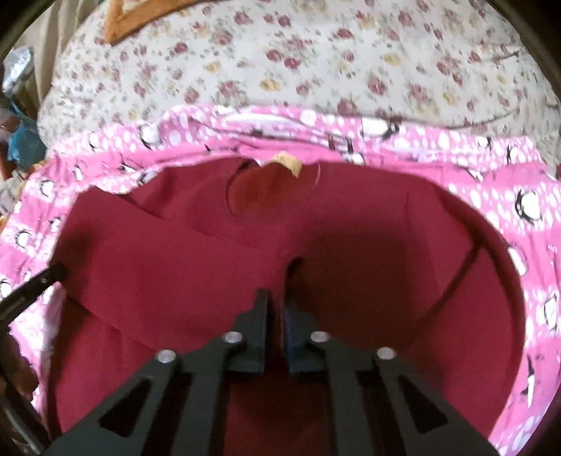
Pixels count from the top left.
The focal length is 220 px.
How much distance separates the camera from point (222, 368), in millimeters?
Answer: The depth is 64mm.
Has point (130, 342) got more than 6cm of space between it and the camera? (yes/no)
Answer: Yes.
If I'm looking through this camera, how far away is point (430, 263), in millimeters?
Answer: That's 129mm.
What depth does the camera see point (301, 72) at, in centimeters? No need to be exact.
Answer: Depth: 22cm.
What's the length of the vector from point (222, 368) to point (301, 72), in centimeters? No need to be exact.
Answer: Looks like 31cm.
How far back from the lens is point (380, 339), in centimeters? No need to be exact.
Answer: Around 11cm.
